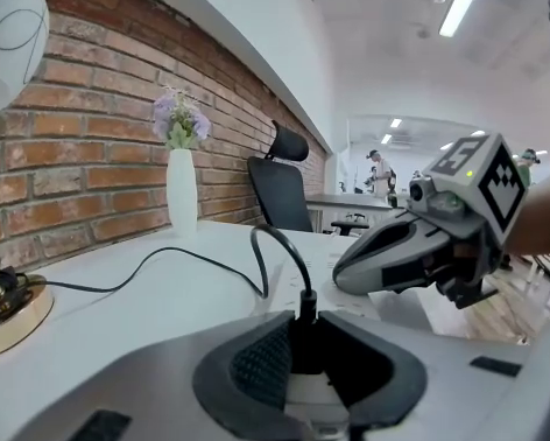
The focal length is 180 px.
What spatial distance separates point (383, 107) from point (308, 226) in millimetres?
2602

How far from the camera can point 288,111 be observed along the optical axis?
1232 millimetres

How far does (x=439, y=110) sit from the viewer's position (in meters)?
1.792

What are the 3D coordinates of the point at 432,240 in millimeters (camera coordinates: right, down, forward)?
(123, 16, 105)

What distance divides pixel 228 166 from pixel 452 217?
0.770m

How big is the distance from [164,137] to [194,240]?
0.251 meters

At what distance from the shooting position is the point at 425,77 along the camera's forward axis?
171.6 cm

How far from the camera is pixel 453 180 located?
9.6 cm

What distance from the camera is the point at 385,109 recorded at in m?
2.179

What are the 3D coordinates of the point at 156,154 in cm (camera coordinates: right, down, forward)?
(-34.2, -18.6, 45.6)

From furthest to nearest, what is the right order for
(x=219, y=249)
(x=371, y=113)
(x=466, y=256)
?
(x=371, y=113)
(x=219, y=249)
(x=466, y=256)

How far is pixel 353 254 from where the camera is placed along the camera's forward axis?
0.160m

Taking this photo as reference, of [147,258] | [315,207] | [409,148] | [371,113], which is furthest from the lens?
[409,148]

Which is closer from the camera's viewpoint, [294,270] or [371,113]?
[294,270]

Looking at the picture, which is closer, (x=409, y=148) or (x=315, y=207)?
(x=315, y=207)

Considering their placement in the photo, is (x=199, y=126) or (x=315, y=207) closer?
(x=199, y=126)

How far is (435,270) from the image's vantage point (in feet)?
0.362

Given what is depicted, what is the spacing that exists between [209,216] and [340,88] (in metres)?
3.015

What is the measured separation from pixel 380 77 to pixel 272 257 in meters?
3.352

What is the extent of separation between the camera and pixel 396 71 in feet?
6.220

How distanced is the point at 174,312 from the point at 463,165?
1.018 ft

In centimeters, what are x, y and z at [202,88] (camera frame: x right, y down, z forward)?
(-27.8, -47.4, 54.7)

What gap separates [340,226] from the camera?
106.9cm
